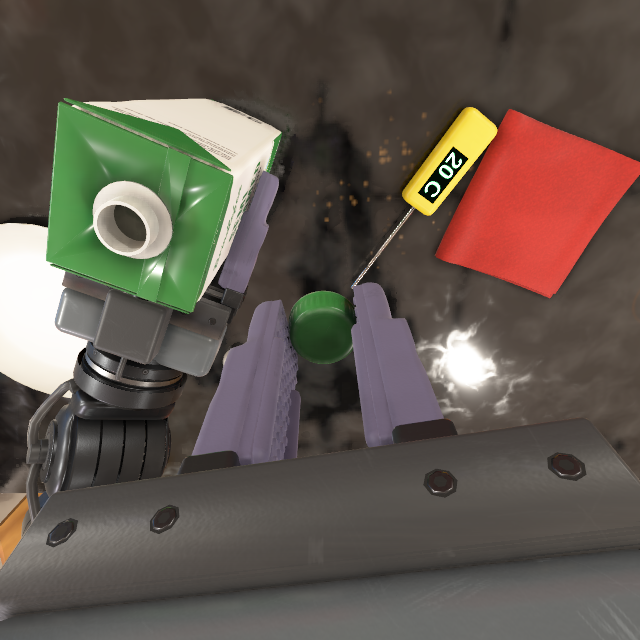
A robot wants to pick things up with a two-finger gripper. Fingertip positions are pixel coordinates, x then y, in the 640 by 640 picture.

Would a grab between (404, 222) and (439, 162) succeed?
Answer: No

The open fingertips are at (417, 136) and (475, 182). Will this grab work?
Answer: Yes

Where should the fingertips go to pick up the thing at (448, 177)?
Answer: [[382, 184], [476, 185]]

